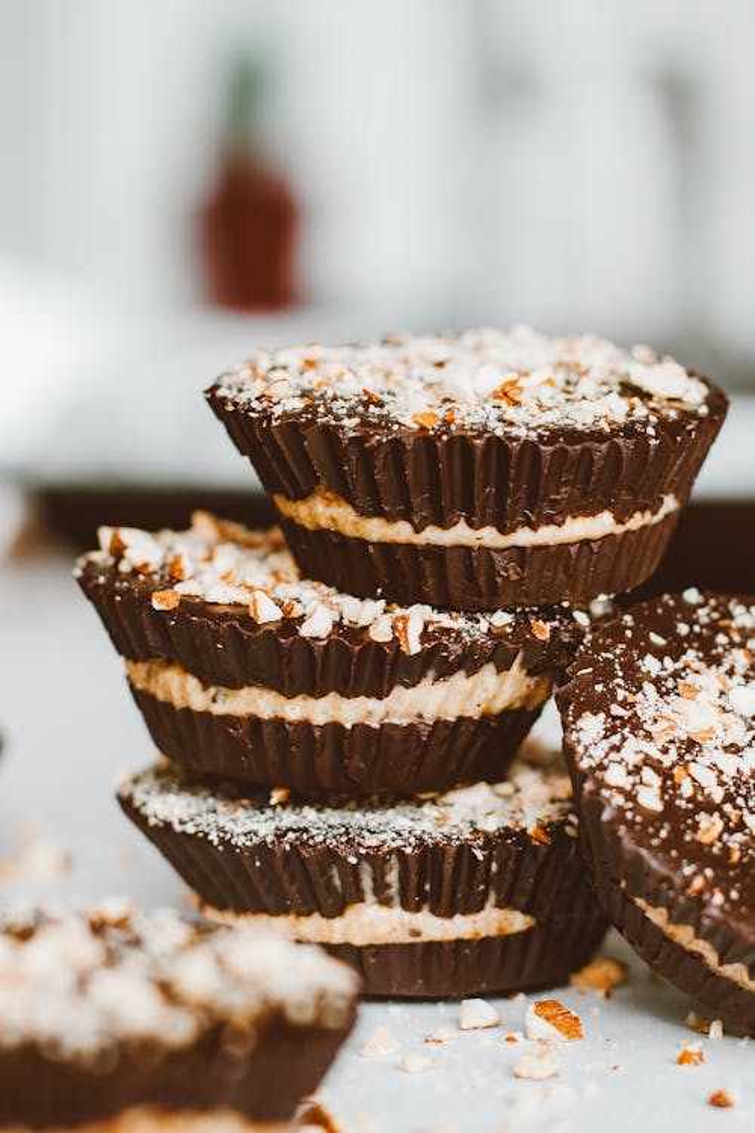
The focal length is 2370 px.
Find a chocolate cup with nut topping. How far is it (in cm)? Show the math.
Location: (474, 461)
Edges: (234, 443), (696, 470)
Span in pixels = √((696 − 234)² + (470 − 443)²) = 463 px
Actual span ≈ 6.3 cm
Distance = focal length × actual span / span in pixels = 2370 × 6.3 / 463 = 32.2 cm
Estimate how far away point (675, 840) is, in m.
0.30
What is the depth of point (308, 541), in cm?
32.9
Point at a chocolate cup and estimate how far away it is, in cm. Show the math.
Location: (474, 464)
Edges: (239, 450), (696, 469)
Span in pixels = √((696 − 239)² + (469 − 450)²) = 457 px
Actual span ≈ 6.1 cm
Distance = focal length × actual span / span in pixels = 2370 × 6.1 / 457 = 31.6 cm
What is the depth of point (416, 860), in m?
0.32
